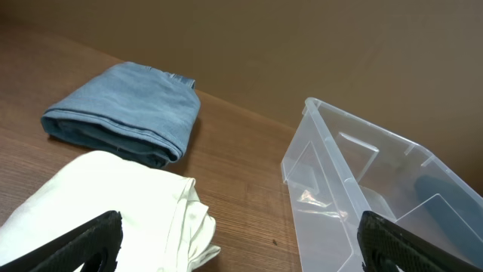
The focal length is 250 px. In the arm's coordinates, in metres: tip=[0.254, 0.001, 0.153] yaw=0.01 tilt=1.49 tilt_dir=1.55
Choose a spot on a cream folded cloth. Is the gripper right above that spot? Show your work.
Cream folded cloth: pixel (99, 204)
Spot straight below the gripper: below the image
Error right in the image ≈ -0.077 m
Error up in the image ≈ 0.074 m
Image right, in the arm's axes = (cos(yaw), sin(yaw)) = (cos(0.01), sin(0.01)) = (1.000, 0.010)
Image up, in the arm's axes = (-sin(yaw), cos(yaw)) = (-0.010, 1.000)
Move = error right × image right + error up × image up = -0.077 × (1.000, 0.010) + 0.074 × (-0.010, 1.000) = (-0.078, 0.073) m
Target = tip + move = (0.254, 0.001) + (-0.078, 0.073) = (0.176, 0.074) m
Length of the move = √((-0.078)² + 0.073²) = 0.107 m
Lined up (within 0.02 m)? 0.107 ≥ 0.02, so no
